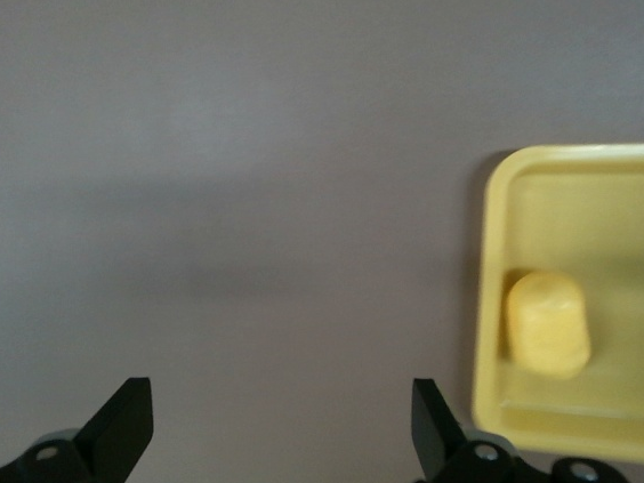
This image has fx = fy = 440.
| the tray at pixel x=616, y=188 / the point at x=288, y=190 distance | 11 inches. |
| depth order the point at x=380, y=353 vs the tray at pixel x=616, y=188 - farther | The point at x=380, y=353. |
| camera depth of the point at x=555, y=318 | 14 inches. |
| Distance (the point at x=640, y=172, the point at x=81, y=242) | 21 inches. |
